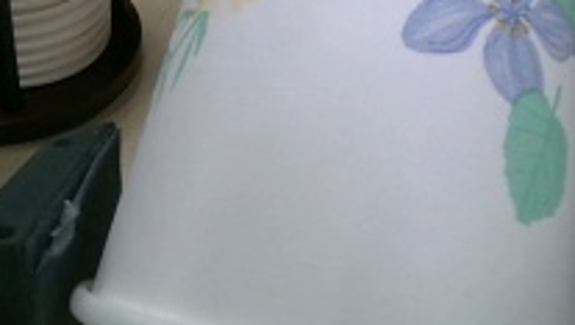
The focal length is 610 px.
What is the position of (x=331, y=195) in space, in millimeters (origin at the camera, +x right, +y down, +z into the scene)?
(4, 3, 51)

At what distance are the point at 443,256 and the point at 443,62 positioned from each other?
0.057 ft

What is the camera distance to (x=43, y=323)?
0.065 m

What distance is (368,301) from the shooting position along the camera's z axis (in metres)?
0.049

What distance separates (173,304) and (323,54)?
0.026 metres

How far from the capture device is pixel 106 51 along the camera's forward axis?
0.740 feet

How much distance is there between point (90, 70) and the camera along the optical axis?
0.217 metres

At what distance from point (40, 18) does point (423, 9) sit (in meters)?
0.163

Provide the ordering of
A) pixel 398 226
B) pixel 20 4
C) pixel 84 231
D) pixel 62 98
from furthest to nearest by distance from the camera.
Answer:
pixel 62 98 → pixel 20 4 → pixel 84 231 → pixel 398 226

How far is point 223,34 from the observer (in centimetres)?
6.0

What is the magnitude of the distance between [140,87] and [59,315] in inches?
6.90

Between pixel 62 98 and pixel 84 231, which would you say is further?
pixel 62 98

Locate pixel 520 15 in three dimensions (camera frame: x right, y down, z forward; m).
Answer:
(0.023, -0.014, 0.059)

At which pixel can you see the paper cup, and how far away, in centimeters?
(368,93), 5.3 centimeters

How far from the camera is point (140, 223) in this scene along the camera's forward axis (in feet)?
0.191

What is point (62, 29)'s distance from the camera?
0.196 m

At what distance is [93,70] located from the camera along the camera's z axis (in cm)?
21.7

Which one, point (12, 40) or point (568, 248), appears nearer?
point (568, 248)
